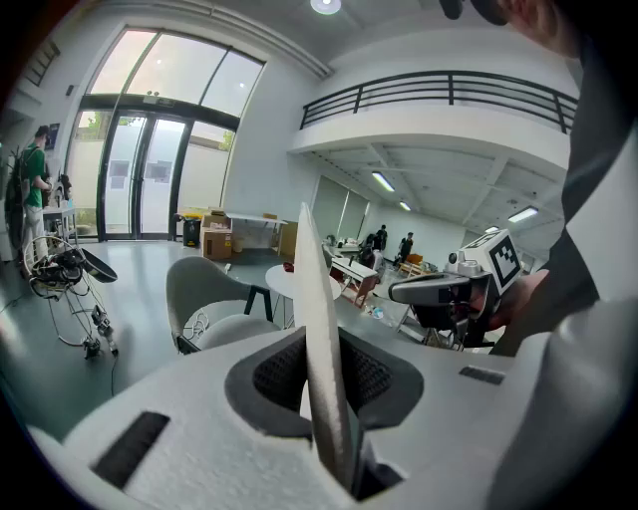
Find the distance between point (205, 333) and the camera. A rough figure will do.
The image puts point (205, 333) at a depth of 0.6m.

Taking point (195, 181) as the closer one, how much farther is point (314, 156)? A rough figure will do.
Measured from the camera, point (314, 156) sits behind point (195, 181) by 1.3m.

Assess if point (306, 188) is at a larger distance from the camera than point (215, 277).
yes

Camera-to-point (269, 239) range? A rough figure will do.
By my estimate, point (269, 239) is 3.4m from the camera.

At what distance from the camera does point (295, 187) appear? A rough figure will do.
Seen from the camera, point (295, 187) lies at a depth of 3.6m.

